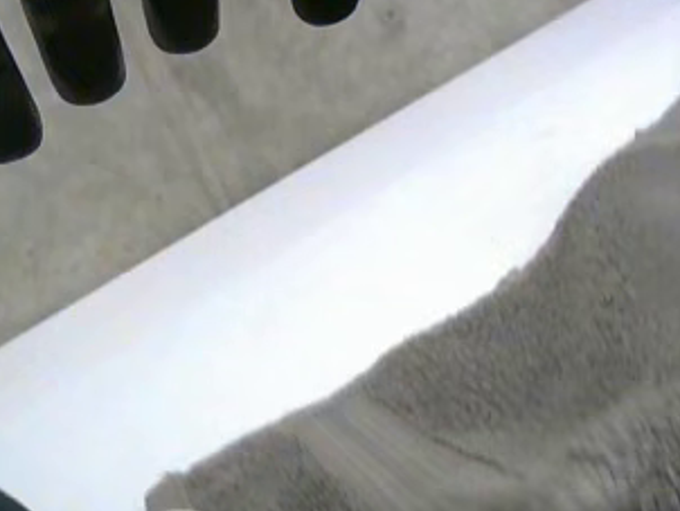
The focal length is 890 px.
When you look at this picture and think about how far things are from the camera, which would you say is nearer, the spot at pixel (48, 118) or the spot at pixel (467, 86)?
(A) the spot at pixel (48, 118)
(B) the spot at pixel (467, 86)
A
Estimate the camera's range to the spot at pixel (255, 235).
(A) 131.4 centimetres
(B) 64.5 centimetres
B
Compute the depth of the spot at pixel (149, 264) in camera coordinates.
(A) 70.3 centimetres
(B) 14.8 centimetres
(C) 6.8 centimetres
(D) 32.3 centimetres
A
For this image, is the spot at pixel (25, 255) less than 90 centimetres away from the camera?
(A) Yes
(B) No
A
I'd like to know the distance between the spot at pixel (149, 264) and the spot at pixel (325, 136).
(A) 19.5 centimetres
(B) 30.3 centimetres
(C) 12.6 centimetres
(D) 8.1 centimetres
A
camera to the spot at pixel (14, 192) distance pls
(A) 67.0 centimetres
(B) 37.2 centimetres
A
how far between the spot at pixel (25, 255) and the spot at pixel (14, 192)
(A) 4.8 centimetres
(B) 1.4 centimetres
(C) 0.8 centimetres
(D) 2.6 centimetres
A
